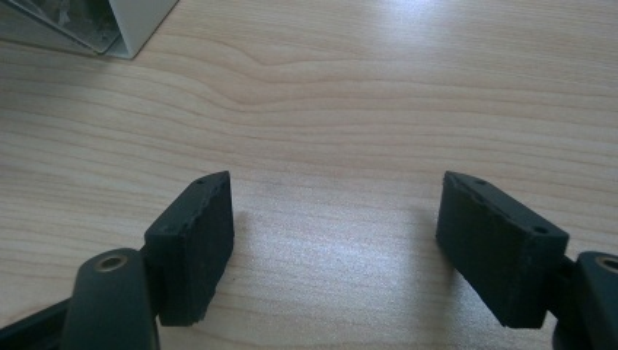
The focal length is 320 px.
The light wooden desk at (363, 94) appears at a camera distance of 13.9 cm.
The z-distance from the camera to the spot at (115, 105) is 13.7 cm.
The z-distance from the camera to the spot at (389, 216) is 11.2 cm.
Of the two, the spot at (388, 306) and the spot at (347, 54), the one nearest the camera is the spot at (388, 306).
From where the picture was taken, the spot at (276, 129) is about 13.0 cm away.
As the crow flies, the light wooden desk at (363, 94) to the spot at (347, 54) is 2.6 cm.
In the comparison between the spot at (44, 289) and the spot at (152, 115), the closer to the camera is the spot at (44, 289).
